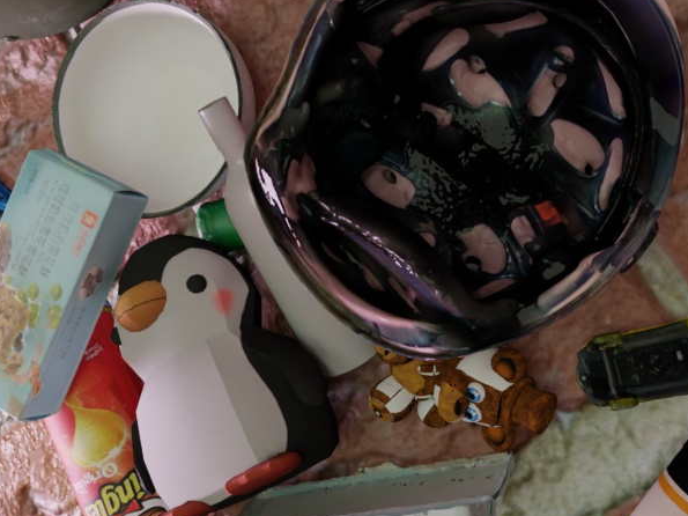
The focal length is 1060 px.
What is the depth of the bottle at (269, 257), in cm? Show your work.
Edge pixels: (200, 110), (353, 370)
Real size ≈ 20.0 cm
Size in the image = √((353 − 200)² + (370 − 110)²) = 302 px
Distance = focal length × real size / size in the image = 1060 × 20.0 / 302 = 70.2 cm
